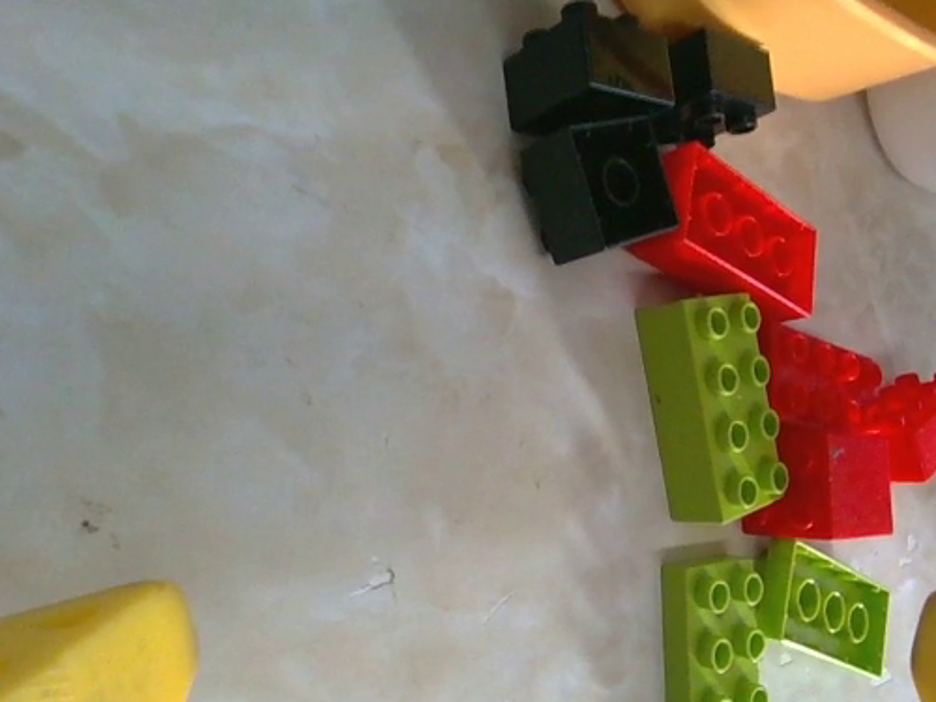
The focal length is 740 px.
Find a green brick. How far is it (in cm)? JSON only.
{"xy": [819, 607], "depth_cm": 23.8}
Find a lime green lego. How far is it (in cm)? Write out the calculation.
Position in the image: (706, 369)
Edges: (694, 300), (734, 520)
Span in the image = sqrt((734 - 694)^2 + (520 - 300)^2) = 224 px
Real span ≈ 6.3 cm
Distance from the camera = focal length * real span / span in the image = 740 * 6.3 / 224 = 20.8 cm
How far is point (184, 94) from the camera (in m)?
0.145
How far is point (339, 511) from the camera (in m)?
0.155
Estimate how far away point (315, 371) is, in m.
0.155
